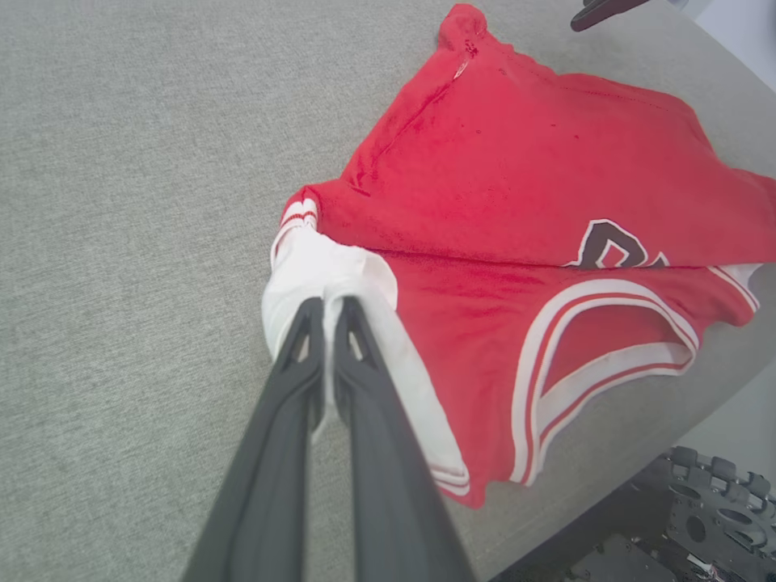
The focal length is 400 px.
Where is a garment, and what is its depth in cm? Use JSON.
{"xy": [548, 204], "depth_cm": 26.6}
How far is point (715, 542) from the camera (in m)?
0.429
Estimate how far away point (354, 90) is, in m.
0.283
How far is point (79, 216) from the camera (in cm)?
20.6
